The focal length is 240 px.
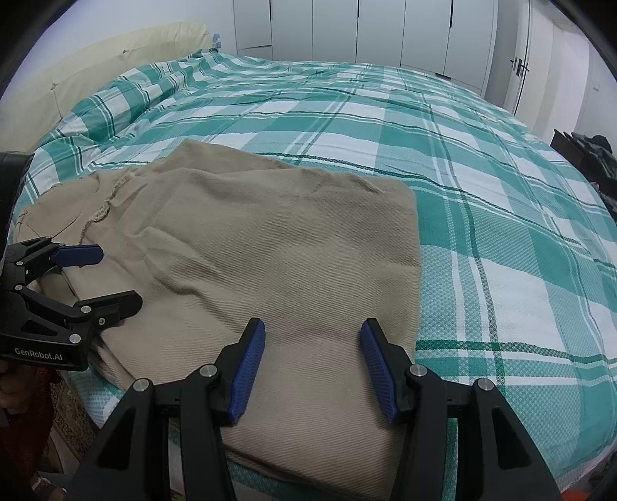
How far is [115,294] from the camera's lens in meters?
0.12

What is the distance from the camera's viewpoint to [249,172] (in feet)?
0.60

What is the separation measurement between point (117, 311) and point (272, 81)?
86.9 centimetres

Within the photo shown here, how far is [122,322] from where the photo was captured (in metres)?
0.12

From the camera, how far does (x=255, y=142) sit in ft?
0.92

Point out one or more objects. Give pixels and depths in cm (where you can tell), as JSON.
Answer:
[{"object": "cream headboard", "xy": [96, 66]}, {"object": "pants", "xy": [269, 251], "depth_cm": 14.3}]

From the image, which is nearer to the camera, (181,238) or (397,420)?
(397,420)

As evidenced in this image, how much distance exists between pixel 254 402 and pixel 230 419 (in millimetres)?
33

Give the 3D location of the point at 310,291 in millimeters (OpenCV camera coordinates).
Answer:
(-1, 15, 130)

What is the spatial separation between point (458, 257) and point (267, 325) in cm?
14.0

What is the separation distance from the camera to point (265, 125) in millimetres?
322

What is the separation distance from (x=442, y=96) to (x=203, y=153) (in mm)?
745

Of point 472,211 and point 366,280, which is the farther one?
point 472,211

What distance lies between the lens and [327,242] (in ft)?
0.48

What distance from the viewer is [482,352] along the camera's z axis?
0.10 meters

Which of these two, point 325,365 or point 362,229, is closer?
point 325,365

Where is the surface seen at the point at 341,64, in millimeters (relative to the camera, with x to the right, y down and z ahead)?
(166, -1125, 972)

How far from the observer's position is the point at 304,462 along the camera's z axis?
0.07 metres
